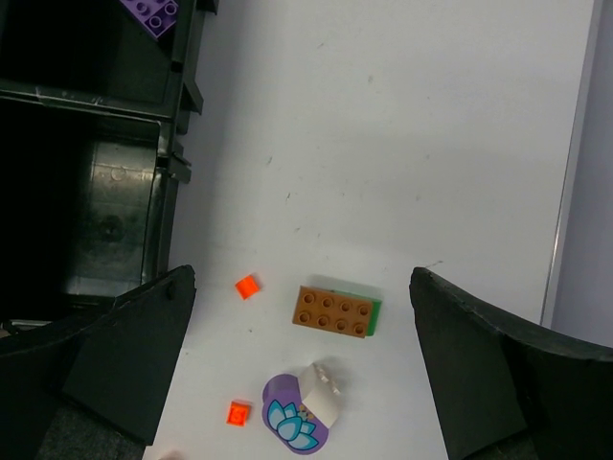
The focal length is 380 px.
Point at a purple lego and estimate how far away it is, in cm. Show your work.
Location: (285, 416)
Endpoints: (270, 429), (305, 407)
Apparent span = sqrt((305 - 270)**2 + (429 - 407)**2) = 41 px
True span ~ 3.3 cm
Depth = focal length * true span / apparent span = 380 * 3.3 / 41 = 30.6 cm
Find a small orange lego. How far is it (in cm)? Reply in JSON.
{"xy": [239, 411], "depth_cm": 33.1}
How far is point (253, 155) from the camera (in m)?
0.334
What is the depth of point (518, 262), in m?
0.368
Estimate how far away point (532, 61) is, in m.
0.367
